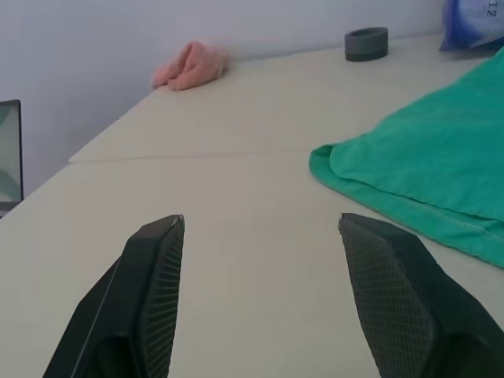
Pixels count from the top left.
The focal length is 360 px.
What's the actual width across the cloth near <201, 63>?
[A] 1.5 in
[B] 0.8 in
[C] 2.7 in
[D] 0.4 in
-> [C] 2.7 in
The cloth near <201, 63> — real length?
[A] 5.9 in
[B] 2.7 in
[C] 0.6 in
[D] 1.2 in
-> [A] 5.9 in
What is the depth value of the cloth near <201, 63>?
[A] 23.5 in
[B] 13.8 in
-> [A] 23.5 in
